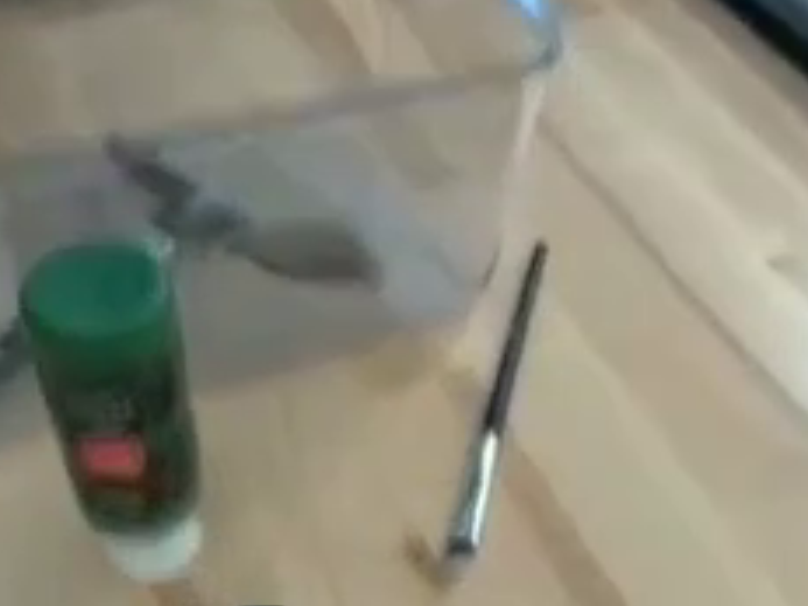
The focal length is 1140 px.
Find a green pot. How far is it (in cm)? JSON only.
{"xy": [103, 394], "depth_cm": 25.5}
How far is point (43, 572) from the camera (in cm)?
31.6
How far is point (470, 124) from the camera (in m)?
0.325
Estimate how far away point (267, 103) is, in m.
0.475
